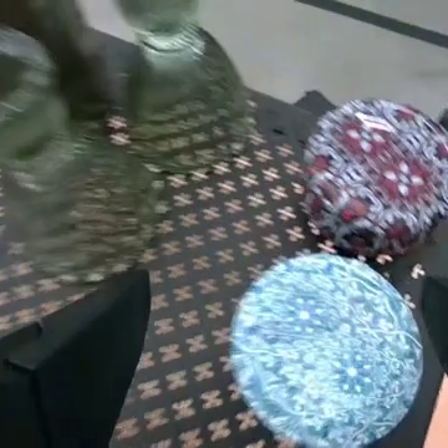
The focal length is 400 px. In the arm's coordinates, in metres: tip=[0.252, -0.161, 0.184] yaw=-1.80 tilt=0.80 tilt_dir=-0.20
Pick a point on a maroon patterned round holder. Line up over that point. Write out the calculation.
Maroon patterned round holder: at (385, 167)
Spot straight below the gripper: (286, 315)
Offset right in the picture ≈ 0.041 m
Offset up in the picture ≈ 0.057 m
Picture right, in the arm's axes = (cos(yaw), sin(yaw)) = (cos(-1.80), sin(-1.80)) = (-0.227, -0.974)
Picture up, in the arm's axes = (-sin(yaw), cos(yaw)) = (0.974, -0.227)
Move = offset right × picture right + offset up × picture up = 0.041 × (-0.227, -0.974) + 0.057 × (0.974, -0.227) = (0.046, -0.053) m
Target = tip + move = (0.252, -0.161) + (0.046, -0.053) = (0.298, -0.214) m
Length of the move = √(0.046² + (-0.053)²) = 0.070 m
Already lined up (within 0.02 m)? 0.070 ≥ 0.02, so no
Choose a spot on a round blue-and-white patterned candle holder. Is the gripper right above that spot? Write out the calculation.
Round blue-and-white patterned candle holder: at (326, 349)
Spot straight below the gripper: (286, 315)
Offset right in the picture ≈ 0.013 m
Offset up in the picture ≈ -0.011 m
Picture right, in the arm's axes = (cos(yaw), sin(yaw)) = (cos(-1.80), sin(-1.80)) = (-0.227, -0.974)
Picture up, in the arm's axes = (-sin(yaw), cos(yaw)) = (0.974, -0.227)
Move = offset right × picture right + offset up × picture up = 0.013 × (-0.227, -0.974) + (-0.011) × (0.974, -0.227) = (-0.014, -0.010) m
Target = tip + move = (0.252, -0.161) + (-0.014, -0.010) = (0.238, -0.171) m
Length of the move = √((-0.014)² + (-0.010)²) = 0.017 m
Lined up (within 0.02 m)? 0.017 < 0.02, so yes
